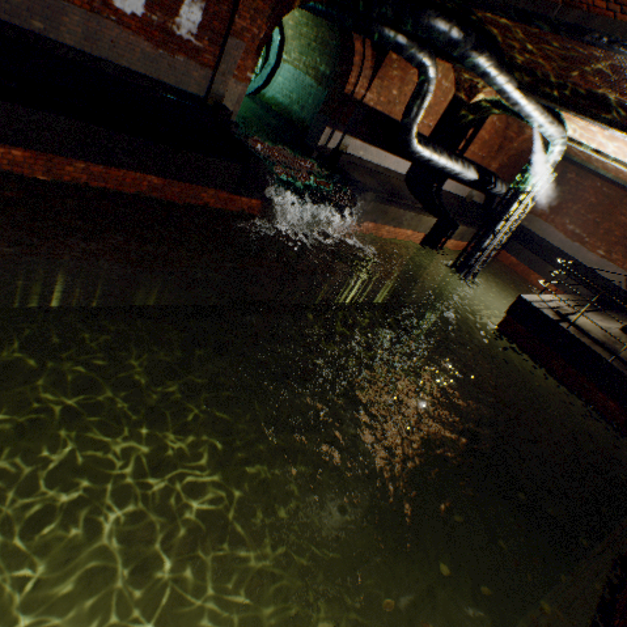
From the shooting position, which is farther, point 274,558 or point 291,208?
point 291,208

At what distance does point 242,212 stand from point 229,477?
6214mm

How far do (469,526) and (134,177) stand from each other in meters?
11.7

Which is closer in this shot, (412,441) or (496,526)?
(496,526)

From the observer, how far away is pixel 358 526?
9.98 m

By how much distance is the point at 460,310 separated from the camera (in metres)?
23.6

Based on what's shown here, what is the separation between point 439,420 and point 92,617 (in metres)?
10.4

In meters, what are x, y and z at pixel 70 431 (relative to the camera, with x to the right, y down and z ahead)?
(-4.79, 2.28, 8.26)

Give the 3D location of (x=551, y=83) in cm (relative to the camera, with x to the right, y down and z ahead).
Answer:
(509, -495, 879)

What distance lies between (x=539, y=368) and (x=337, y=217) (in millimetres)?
7143

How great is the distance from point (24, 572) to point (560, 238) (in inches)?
985

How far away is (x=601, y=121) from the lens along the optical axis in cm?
866

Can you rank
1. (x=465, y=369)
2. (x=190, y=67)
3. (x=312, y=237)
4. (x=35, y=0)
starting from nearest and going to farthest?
(x=35, y=0), (x=190, y=67), (x=312, y=237), (x=465, y=369)

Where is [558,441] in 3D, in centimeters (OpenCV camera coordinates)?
(672, 347, 1197)

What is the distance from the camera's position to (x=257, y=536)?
8.57 metres

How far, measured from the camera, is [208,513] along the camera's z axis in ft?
28.1

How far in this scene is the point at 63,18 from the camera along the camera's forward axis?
7590 mm

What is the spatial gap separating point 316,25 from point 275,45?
7.21ft

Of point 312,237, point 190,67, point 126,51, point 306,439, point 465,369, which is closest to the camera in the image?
point 126,51

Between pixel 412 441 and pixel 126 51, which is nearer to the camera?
pixel 126 51

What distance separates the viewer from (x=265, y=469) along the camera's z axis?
9851mm

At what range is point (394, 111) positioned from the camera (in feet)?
46.7

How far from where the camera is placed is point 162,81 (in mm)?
9359
